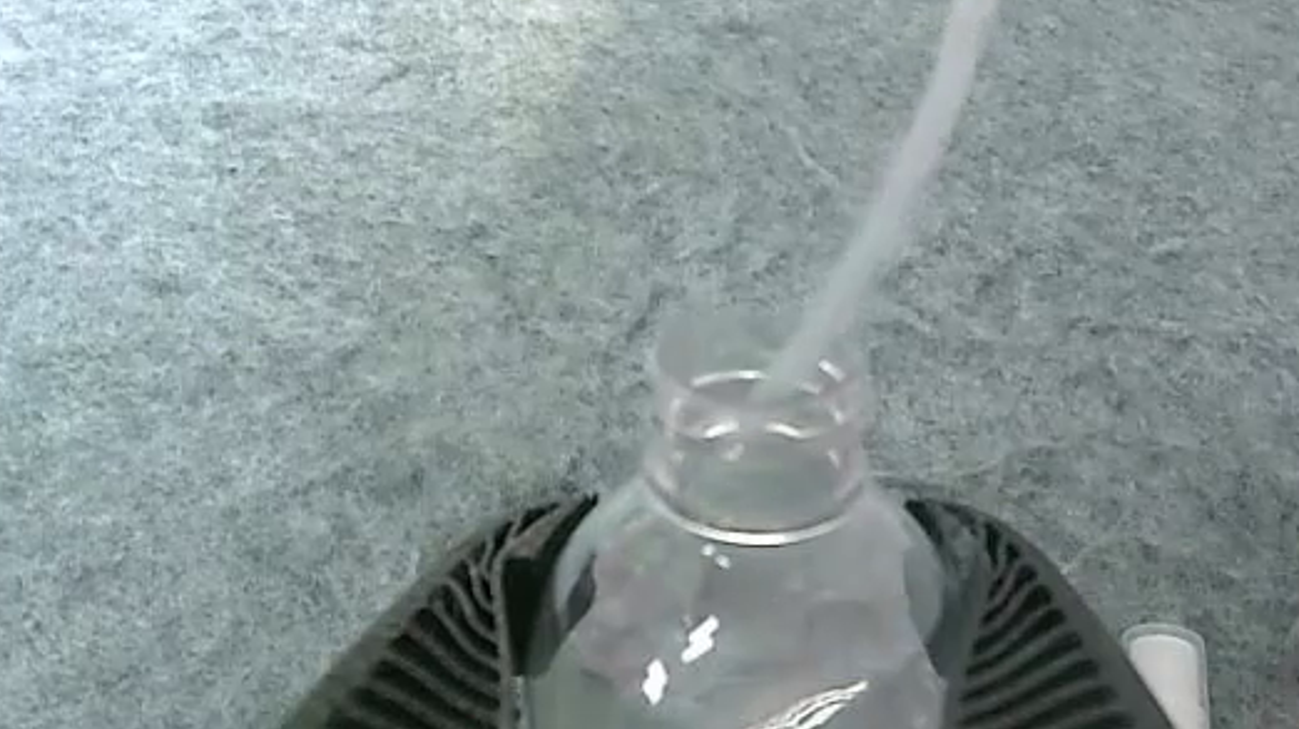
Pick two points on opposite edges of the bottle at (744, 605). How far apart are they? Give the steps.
Physical size ≈ 3.9 cm
Edge pixels: (546, 601), (939, 609)
Size in pixels = √((939 - 546)² + (609 - 601)²) = 393 px
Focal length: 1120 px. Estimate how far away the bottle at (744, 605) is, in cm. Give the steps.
Depth = focal length · physical size / size in pixels = 1120 · 3.9 / 393 = 11.1 cm
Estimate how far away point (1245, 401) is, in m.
0.307
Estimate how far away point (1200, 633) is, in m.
0.264
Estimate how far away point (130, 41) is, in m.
0.326
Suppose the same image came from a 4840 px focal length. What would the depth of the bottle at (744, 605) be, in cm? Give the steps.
Depth = focal length · physical size / size in pixels = 4840 · 3.9 / 393 = 48.0 cm
